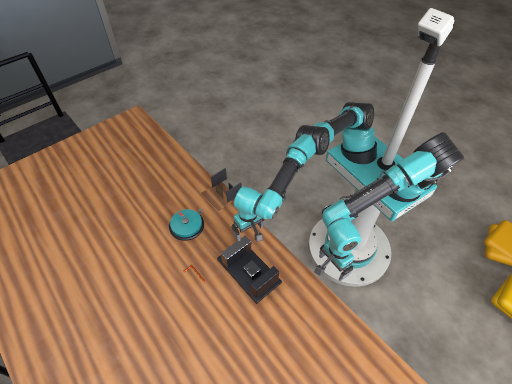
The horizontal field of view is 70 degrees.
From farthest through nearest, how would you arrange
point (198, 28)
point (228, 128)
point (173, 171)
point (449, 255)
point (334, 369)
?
1. point (198, 28)
2. point (228, 128)
3. point (449, 255)
4. point (173, 171)
5. point (334, 369)

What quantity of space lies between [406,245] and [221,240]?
4.808 ft

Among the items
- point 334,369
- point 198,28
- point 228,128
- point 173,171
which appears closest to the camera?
point 334,369

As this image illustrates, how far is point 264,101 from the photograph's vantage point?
3.458 meters

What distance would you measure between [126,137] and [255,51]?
7.907 feet

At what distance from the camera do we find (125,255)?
158.9 centimetres

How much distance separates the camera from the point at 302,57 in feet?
12.877

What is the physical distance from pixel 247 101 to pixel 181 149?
1625 mm

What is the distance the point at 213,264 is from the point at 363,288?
3.836 ft

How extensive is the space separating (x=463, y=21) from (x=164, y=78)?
3620mm

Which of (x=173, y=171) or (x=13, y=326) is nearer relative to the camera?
(x=13, y=326)

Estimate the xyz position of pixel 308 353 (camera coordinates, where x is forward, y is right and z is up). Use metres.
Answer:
(1.342, 0.192, -0.591)

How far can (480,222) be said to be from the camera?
2615 millimetres

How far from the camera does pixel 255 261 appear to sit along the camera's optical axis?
5.097 ft

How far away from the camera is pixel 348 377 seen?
1293mm

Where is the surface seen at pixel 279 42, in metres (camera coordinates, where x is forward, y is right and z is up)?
(4.112, 0.264, 1.677)

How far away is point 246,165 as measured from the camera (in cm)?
294.9

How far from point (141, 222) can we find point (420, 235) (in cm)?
188.2

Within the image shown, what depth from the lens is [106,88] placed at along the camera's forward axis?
11.728ft

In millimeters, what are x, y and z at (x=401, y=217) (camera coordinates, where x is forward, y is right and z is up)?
(2639, 1048, -184)

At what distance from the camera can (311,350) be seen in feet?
4.424

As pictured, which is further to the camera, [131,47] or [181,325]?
[131,47]

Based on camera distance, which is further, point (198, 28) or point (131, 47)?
point (198, 28)
